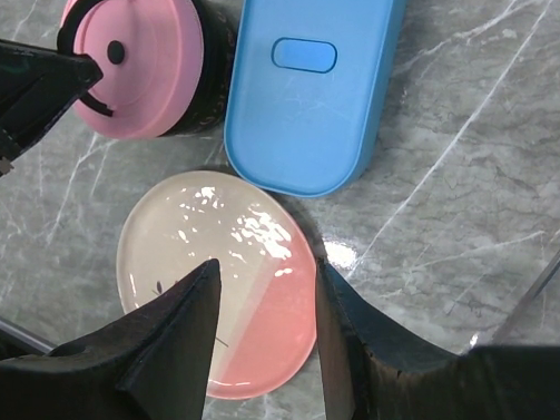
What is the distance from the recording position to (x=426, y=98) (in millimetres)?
313

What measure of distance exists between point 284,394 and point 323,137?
0.236m

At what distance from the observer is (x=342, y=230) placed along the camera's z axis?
1.146ft

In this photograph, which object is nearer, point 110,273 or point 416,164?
point 416,164

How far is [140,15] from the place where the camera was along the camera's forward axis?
302 millimetres

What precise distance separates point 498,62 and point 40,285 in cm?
50.2

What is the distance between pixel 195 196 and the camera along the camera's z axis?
38.8cm

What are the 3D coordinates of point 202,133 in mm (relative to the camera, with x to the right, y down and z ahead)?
(-69, -68, 388)

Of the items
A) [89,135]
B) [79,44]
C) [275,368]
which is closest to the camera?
[79,44]

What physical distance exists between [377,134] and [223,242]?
160 millimetres

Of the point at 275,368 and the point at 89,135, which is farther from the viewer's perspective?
the point at 89,135

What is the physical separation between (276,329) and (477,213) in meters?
0.186

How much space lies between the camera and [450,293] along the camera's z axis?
323 millimetres

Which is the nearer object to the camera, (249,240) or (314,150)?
(314,150)

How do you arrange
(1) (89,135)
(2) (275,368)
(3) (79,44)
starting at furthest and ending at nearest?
(1) (89,135) > (2) (275,368) > (3) (79,44)

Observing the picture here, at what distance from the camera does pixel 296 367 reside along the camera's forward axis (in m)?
0.367

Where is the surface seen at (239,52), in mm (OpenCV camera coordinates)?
(-28, -110, 309)

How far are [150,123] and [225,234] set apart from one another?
119mm

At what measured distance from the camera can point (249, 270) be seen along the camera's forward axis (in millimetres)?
378

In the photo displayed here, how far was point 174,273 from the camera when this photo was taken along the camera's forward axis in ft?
1.347

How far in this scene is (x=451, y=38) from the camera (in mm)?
302

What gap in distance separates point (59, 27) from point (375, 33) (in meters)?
0.331

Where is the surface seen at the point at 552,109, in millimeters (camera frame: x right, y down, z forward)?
(178, -65, 284)
